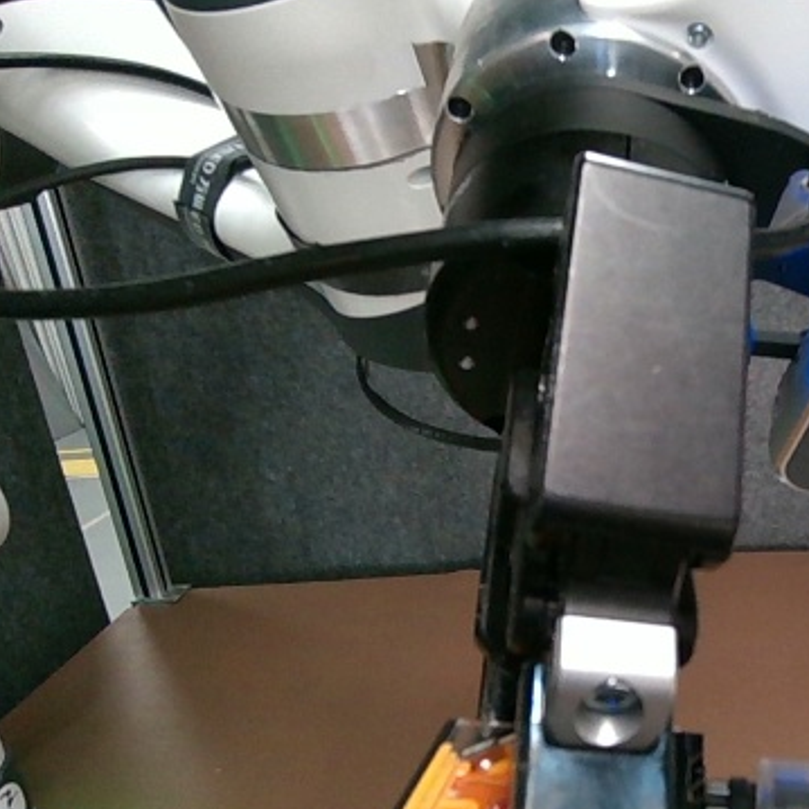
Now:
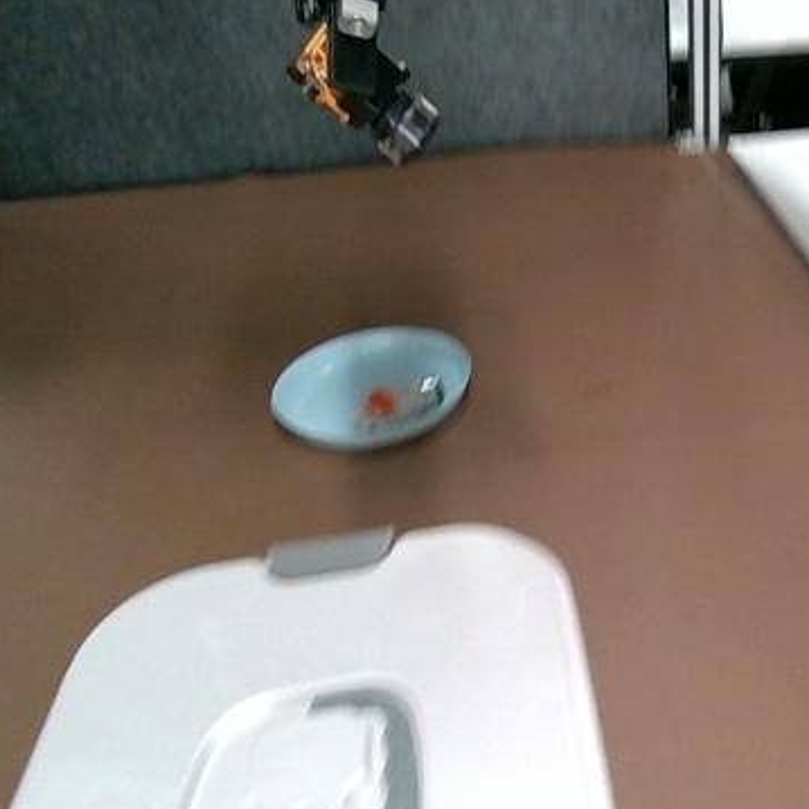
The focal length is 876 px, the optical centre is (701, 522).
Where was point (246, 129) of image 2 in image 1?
[477, 527]
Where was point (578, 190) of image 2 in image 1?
[778, 603]
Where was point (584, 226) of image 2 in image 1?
[788, 647]
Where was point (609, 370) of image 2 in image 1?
out of view
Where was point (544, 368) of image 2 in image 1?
out of view
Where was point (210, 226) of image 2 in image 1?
[433, 621]
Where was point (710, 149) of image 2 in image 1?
out of view
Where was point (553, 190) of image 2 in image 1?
[754, 601]
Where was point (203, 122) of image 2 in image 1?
[441, 521]
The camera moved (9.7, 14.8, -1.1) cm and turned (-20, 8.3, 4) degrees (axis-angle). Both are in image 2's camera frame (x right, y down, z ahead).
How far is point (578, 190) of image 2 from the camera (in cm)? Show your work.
Same point in image 1: (778, 603)
Lens distortion: small
With the camera's turn undone = (778, 603) rotated by (20, -8.3, -4) degrees = (645, 291)
Shift in y = 291 - 190 = 101 px
Pixels from centre = 291 - 522 = -231 px
Depth = (focal length * move down - pixels from centre * move ahead) / shift = (876 * 14.8 - (-231) * (-1.1)) / 101 = (12964.8 - 254.1) / 101 = 12710.7 / 101 = 125.8 cm
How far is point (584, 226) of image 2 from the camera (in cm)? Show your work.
Same point in image 1: (788, 647)
Lens distortion: small
With the camera's turn undone = (788, 647) rotated by (20, -8.3, -4) degrees = (658, 336)
Shift in y = 336 - 226 = 110 px
Pixels from centre = 336 - 522 = -186 px
Depth = (focal length * move down - pixels from centre * move ahead) / shift = (876 * 14.8 - (-186) * (-1.1)) / 110 = (12964.8 - 204.6) / 110 = 12760.2 / 110 = 116.0 cm
